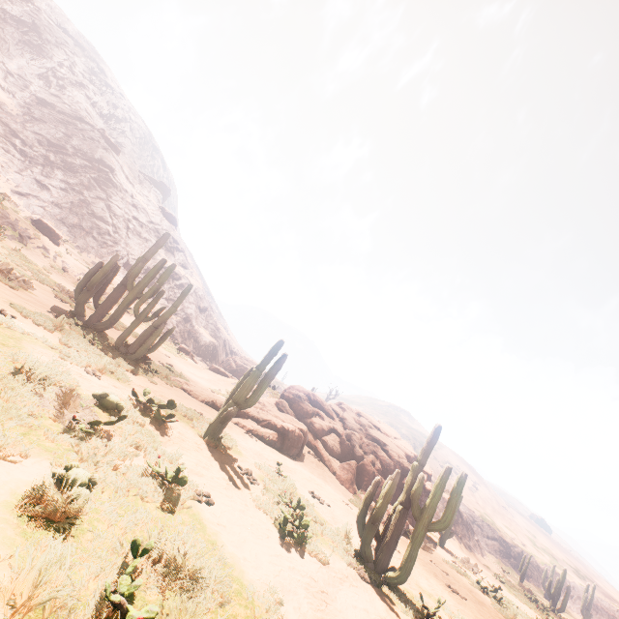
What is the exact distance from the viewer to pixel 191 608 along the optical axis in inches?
113

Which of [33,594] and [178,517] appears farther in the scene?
[178,517]

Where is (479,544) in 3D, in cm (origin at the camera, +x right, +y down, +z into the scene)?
(1760, 2432, 3209)

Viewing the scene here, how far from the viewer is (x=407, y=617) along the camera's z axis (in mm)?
6121

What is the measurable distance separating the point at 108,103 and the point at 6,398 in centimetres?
8432

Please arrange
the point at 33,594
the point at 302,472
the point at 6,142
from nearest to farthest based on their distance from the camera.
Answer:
the point at 33,594, the point at 302,472, the point at 6,142

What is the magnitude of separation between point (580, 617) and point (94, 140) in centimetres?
10025

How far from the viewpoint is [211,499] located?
5.37 metres

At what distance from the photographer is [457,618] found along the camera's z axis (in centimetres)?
788

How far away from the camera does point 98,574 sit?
2633 mm

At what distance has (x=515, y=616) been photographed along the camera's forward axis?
12.4 metres

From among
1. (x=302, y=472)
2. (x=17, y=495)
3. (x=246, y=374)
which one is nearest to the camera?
(x=17, y=495)

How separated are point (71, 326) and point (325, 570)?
11.3 m

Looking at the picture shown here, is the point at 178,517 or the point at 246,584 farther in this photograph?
the point at 178,517

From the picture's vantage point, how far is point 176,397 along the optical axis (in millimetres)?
11484

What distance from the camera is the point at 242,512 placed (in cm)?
592

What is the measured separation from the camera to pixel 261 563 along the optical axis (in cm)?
464

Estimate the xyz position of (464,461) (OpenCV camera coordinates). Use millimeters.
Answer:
(38840, 38114, 77438)

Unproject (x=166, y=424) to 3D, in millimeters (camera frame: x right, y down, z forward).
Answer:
(-3558, 2858, 7719)

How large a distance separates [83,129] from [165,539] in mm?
66213

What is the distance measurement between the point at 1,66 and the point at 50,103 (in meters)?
6.25

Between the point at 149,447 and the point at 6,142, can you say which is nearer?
the point at 149,447

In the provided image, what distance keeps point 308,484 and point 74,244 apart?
1473 inches
